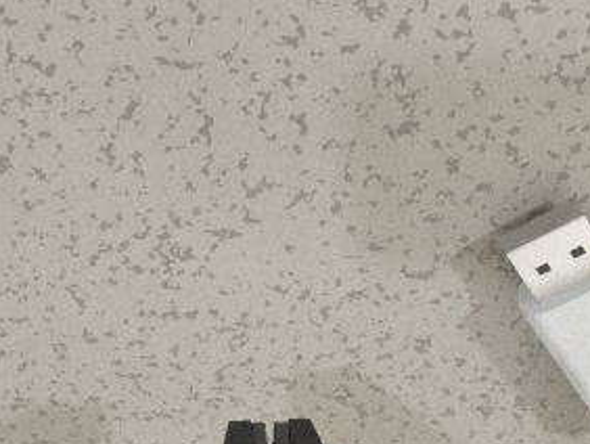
What's the depth to the point at (x=574, y=375)? Round it. 15 cm
What's the distance to the point at (x=289, y=325) from the camera position? Round it. 15 cm
Find the distance between the point at (x=296, y=185) and the camera. Round it. 13 cm
Tell me if the point at (x=11, y=233) is beyond 20 cm from the camera. True or false? false
What distance separates the point at (x=296, y=185) from the point at (x=574, y=375)? Round it. 6 cm
